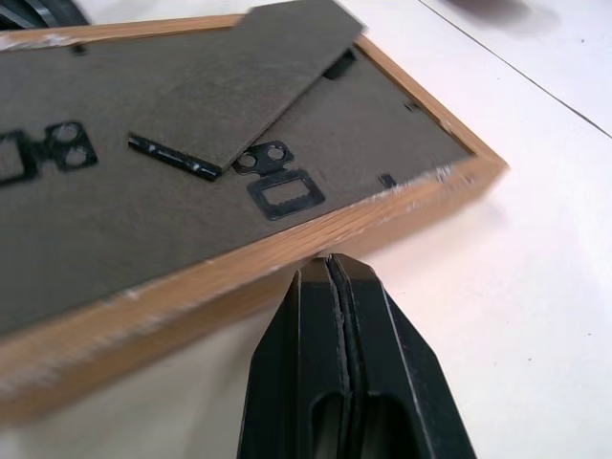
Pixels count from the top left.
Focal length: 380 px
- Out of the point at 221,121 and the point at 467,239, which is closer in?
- Should be the point at 221,121.
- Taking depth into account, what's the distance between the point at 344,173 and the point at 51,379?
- It's about 9.3 centimeters.
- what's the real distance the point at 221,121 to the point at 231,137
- ~0.7 centimeters
